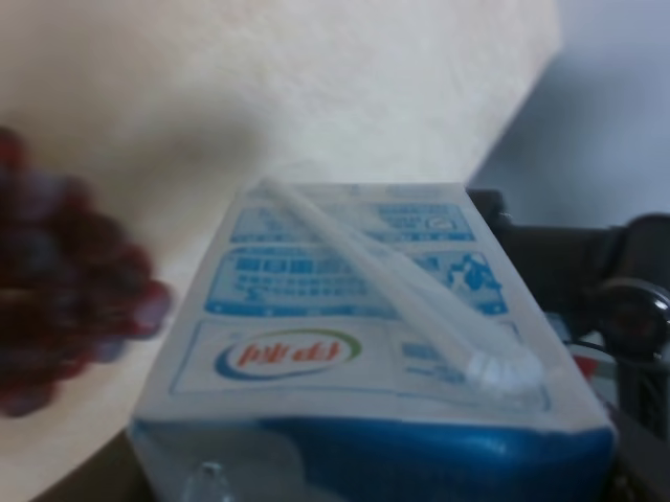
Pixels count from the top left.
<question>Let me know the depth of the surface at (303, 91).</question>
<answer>37.8 centimeters</answer>
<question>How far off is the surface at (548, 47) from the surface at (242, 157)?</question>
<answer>43.0 centimeters</answer>
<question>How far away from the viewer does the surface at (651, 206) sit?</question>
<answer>76.7 centimeters</answer>
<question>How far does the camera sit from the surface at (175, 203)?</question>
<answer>31.8 centimeters</answer>
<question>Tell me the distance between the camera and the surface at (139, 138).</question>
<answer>29.9 centimeters</answer>
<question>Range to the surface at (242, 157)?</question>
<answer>34.7 centimeters</answer>
